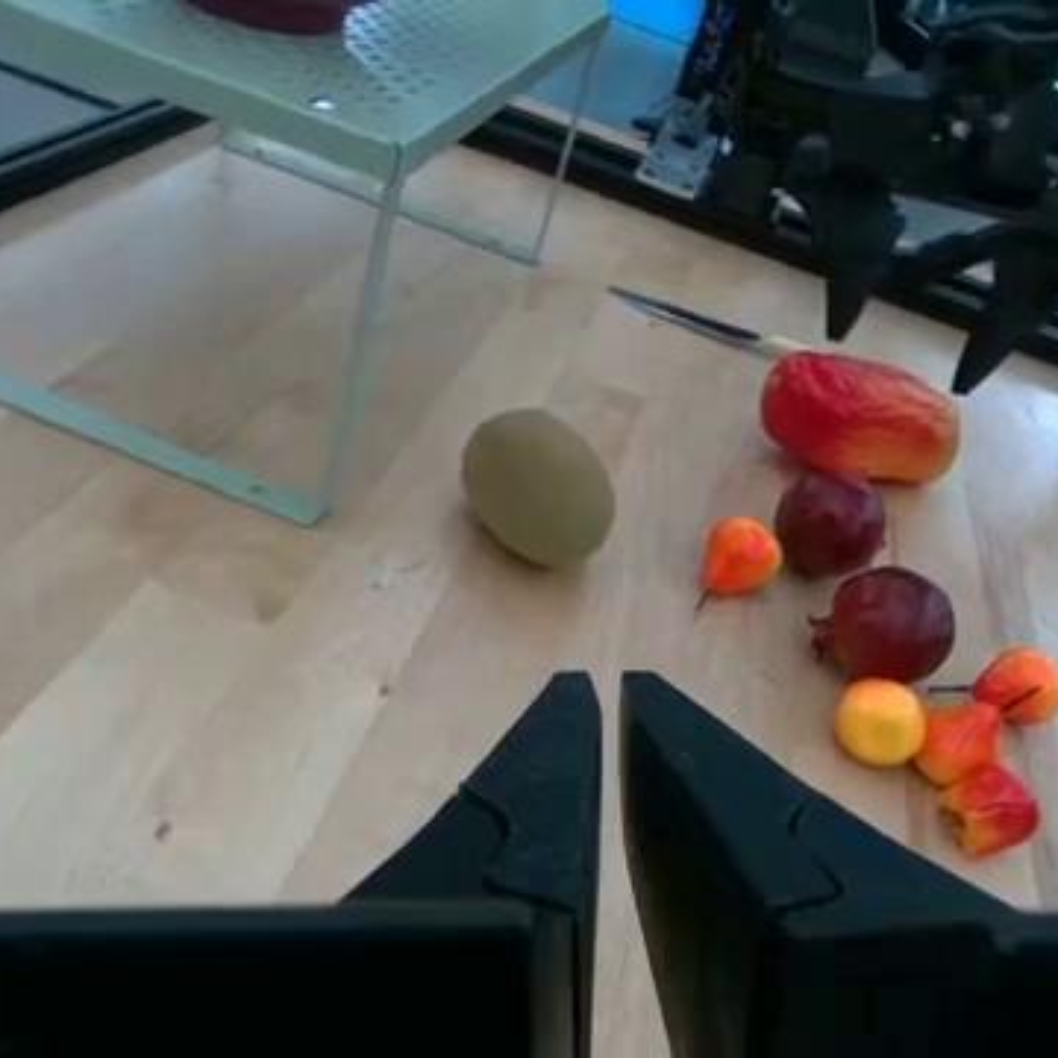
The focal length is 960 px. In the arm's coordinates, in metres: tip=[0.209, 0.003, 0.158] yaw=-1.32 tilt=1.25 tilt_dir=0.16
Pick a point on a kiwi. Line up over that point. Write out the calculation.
Kiwi: pixel (542, 498)
Spot straight below the gripper: below the picture
Error right in the picture ≈ 0.038 m
Error up in the picture ≈ 0.224 m
Picture right, in the arm's axes = (cos(yaw), sin(yaw)) = (cos(-1.32), sin(-1.32)) = (0.248, -0.969)
Picture up, in the arm's axes = (-sin(yaw), cos(yaw)) = (0.969, 0.248)
Move = error right × picture right + error up × picture up = 0.038 × (0.248, -0.969) + 0.224 × (0.969, 0.248) = (0.226, 0.019) m
New position = tip + move = (0.209, 0.003) + (0.226, 0.019) = (0.435, 0.022) m
Length of the move = √(0.226² + 0.019²) = 0.227 m
Lined up before moving (within 0.02 m)? 0.227 ≥ 0.02, so no
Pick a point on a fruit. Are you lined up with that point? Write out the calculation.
Fruit: pixel (862, 421)
Spot straight below the gripper: below the picture
Error right in the picture ≈ 0.201 m
Error up in the picture ≈ 0.330 m
Picture right, in the arm's axes = (cos(yaw), sin(yaw)) = (cos(-1.32), sin(-1.32)) = (0.248, -0.969)
Picture up, in the arm's axes = (-sin(yaw), cos(yaw)) = (0.969, 0.248)
Move = error right × picture right + error up × picture up = 0.201 × (0.248, -0.969) + 0.330 × (0.969, 0.248) = (0.370, -0.113) m
New position = tip + move = (0.209, 0.003) + (0.370, -0.113) = (0.579, -0.110) m
Length of the move = √(0.370² + (-0.113)²) = 0.387 m
Lined up (within 0.02 m)? 0.387 ≥ 0.02, so no
